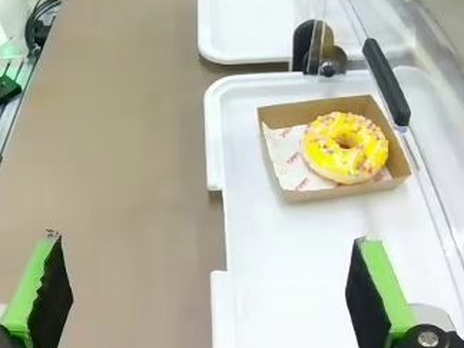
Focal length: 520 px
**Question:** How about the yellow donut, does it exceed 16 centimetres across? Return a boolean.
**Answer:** False

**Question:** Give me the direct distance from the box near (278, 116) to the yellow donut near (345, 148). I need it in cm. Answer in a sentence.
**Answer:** The vector from the box near (278, 116) to the yellow donut near (345, 148) has a length of 9.1 centimetres.

